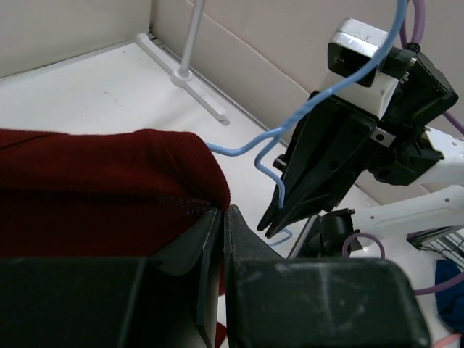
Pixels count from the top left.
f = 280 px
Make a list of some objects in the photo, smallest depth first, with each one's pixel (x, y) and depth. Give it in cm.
- dark blue cloth: [450, 301], 66.6 cm
- white metal rack: [181, 75], 79.0 cm

